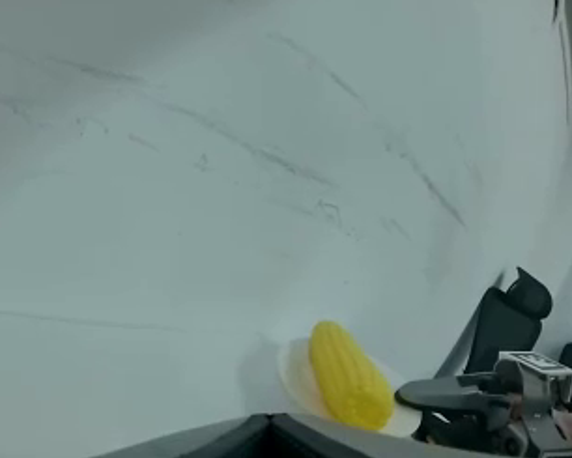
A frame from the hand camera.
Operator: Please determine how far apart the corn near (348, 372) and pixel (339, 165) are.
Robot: Around 23.9 centimeters.
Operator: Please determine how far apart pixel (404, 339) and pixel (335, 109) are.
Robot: Around 62.8 centimeters.
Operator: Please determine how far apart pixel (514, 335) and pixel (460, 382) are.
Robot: Around 139.9 centimeters.
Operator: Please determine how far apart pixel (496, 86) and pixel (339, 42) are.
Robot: Around 50.4 centimeters.
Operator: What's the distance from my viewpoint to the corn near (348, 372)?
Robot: Around 21.0 centimeters.
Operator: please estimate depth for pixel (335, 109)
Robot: Around 31.8 centimeters.
